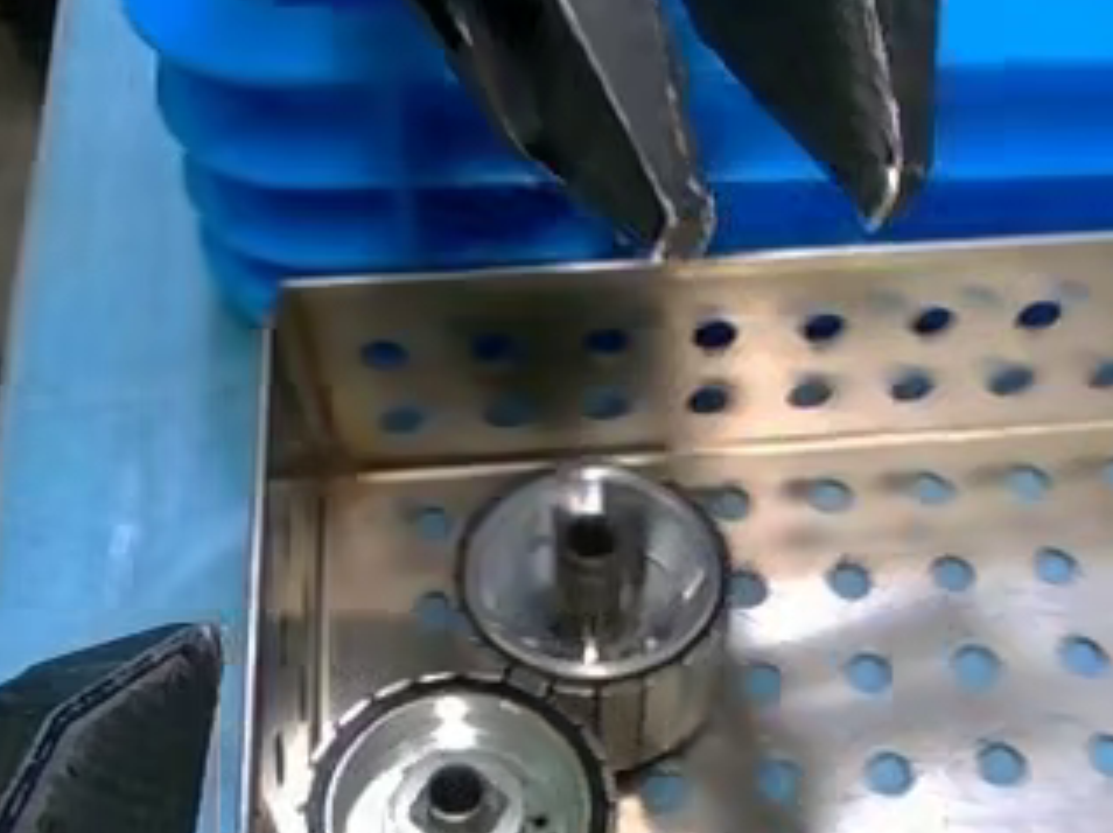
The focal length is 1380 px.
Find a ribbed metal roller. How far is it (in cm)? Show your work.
Position in the image: (593, 579)
Edge pixels: (497, 499), (716, 689)
Size in the image = √((716 − 497)² + (689 − 499)²) = 290 px
True size ≈ 3.7 cm
Distance from the camera = focal length × true size / size in the image = 1380 × 3.7 / 290 = 17.6 cm
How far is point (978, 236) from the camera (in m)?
0.188
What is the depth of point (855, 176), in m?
0.109
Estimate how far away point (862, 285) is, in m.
0.179
